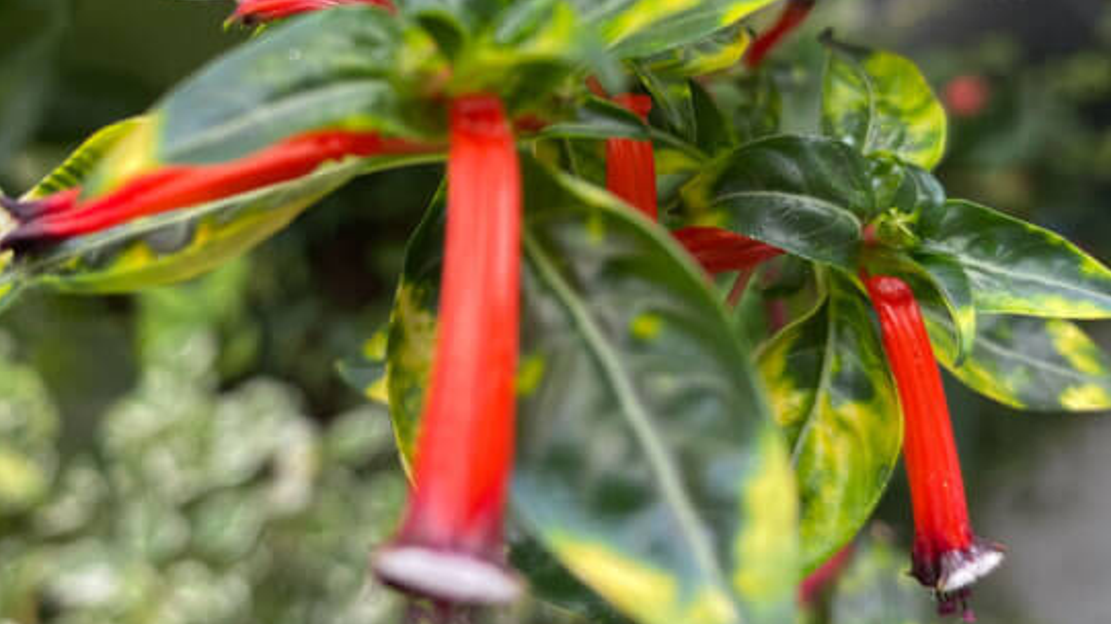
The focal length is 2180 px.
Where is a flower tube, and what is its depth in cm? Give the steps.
Pixel: (469, 378)
Opposite edges: (448, 608), (489, 95)
Span in pixels = sqrt((489 - 448)^2 + (608 - 95)^2) = 515 px
Real span ≈ 2.6 cm
Depth = focal length * real span / span in pixels = 2180 * 2.6 / 515 = 11.0 cm
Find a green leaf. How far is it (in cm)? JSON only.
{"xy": [656, 456], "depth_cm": 11.0}
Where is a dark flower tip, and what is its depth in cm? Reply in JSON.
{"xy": [955, 573], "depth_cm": 13.0}
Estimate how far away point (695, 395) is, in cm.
11.2
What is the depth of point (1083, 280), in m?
0.138
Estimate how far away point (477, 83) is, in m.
0.118
